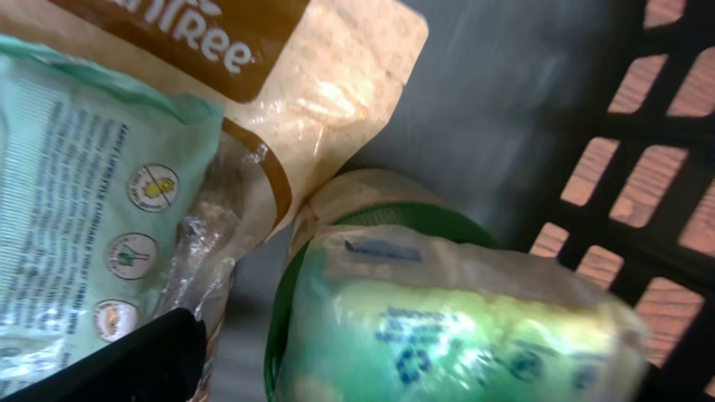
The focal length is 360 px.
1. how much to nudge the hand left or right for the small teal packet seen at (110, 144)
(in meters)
0.063 metres to the left.
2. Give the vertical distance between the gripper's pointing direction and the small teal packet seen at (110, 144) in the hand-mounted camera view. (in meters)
0.045 metres up.
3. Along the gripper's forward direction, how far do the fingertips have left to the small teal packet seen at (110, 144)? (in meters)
0.018 metres.
